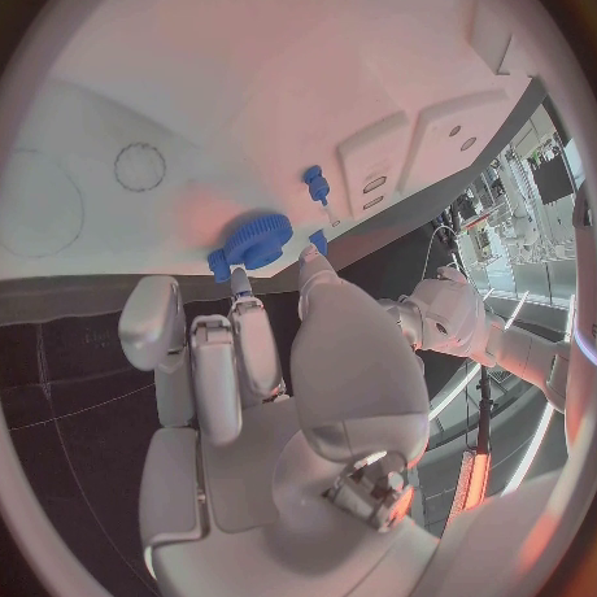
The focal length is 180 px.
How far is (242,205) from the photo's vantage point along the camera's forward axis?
4.41 inches

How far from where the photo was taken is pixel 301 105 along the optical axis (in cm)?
6.2

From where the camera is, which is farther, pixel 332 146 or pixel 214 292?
pixel 214 292

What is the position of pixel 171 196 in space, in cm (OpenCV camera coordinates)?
(-6.7, -4.4, 7.2)

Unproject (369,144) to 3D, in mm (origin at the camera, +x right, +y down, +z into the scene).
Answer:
(46, -79, 92)

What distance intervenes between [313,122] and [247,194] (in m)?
0.055

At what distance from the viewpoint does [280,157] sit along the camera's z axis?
0.088 metres

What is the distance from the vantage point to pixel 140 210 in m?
0.066

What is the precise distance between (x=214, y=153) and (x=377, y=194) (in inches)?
6.08

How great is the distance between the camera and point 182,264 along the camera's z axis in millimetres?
138

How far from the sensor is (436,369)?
108.3 cm

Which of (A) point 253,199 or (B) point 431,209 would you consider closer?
(A) point 253,199

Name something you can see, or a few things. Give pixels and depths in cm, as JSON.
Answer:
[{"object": "gear", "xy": [251, 244], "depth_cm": 12.9}]

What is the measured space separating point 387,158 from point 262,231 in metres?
0.108

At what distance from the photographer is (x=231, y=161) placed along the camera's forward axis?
0.248 ft

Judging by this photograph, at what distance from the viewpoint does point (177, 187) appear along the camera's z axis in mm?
70

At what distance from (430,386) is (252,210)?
5.112 feet
